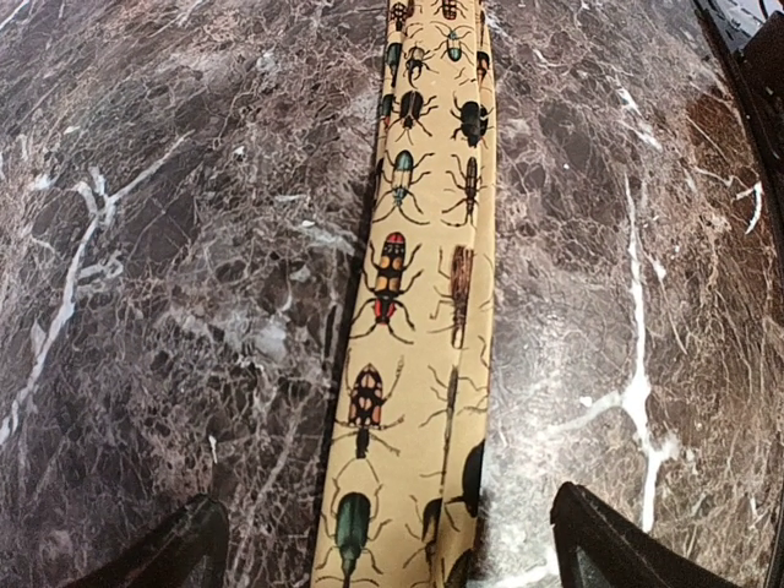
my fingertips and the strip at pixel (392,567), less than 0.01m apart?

no

